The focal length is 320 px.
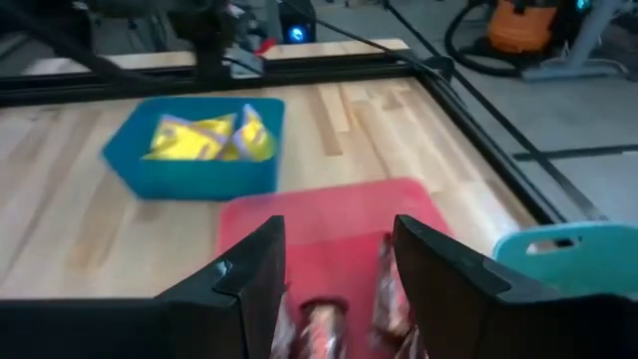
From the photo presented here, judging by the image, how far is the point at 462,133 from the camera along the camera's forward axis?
1.563 feet

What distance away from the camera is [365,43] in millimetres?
703

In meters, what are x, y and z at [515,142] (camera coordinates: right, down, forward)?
(1.181, -0.217, 1.910)

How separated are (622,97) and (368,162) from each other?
290.2cm

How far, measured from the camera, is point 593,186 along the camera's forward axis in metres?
1.640

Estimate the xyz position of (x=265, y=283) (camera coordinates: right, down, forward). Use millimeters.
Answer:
(-12, 24, 74)

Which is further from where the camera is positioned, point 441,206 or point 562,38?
point 562,38

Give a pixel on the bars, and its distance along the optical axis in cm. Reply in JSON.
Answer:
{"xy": [324, 332], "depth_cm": 24.3}

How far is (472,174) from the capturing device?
41.1 cm

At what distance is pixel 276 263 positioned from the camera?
0.278 feet

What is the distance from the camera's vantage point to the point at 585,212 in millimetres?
1505

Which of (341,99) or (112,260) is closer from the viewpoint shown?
(112,260)

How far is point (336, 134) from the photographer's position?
1.552 feet

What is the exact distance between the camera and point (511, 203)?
37.2 centimetres

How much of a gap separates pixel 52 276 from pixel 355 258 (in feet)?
0.944

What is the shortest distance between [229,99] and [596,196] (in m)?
1.912

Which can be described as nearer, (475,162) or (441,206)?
(441,206)

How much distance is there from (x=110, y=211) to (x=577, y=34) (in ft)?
10.397
